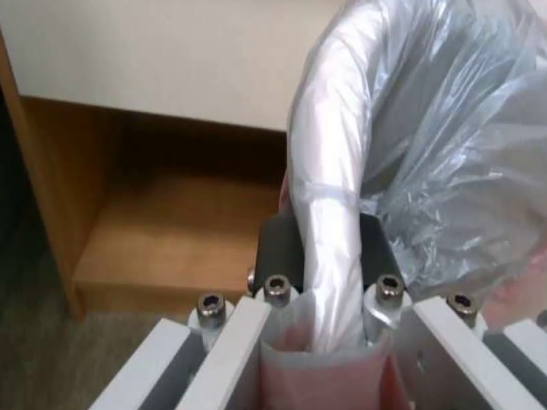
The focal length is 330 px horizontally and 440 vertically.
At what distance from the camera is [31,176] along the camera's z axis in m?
0.36

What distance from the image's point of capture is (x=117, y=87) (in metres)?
0.31

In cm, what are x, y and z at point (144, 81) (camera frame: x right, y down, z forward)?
(-11.9, -8.5, 30.7)

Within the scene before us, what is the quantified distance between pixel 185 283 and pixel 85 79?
0.838 feet

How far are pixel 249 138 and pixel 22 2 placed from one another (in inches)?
18.45

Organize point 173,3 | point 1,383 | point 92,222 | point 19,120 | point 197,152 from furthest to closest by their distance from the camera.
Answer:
1. point 197,152
2. point 92,222
3. point 1,383
4. point 19,120
5. point 173,3

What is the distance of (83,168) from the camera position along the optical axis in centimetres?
46.4

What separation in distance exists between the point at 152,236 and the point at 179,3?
1.059ft

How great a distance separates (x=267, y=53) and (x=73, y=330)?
415mm

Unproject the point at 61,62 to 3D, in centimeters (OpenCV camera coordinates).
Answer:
(-18.9, -9.5, 29.6)

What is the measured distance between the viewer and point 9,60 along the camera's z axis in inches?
11.59

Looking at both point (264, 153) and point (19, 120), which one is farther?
point (264, 153)

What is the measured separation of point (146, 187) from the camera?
58.9 centimetres

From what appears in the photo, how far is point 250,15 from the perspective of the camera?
0.916 ft

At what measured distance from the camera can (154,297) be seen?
0.49 m

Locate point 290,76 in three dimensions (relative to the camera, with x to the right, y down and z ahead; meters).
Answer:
(0.016, -0.090, 0.308)

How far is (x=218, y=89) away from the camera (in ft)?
1.02

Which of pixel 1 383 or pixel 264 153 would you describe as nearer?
pixel 1 383

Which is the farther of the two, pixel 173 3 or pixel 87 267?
pixel 87 267

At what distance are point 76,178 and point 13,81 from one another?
0.510ft

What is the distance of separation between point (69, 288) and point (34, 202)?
0.20 m

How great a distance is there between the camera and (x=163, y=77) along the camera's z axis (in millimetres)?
306

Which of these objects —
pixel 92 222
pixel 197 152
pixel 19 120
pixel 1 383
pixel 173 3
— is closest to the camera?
pixel 173 3
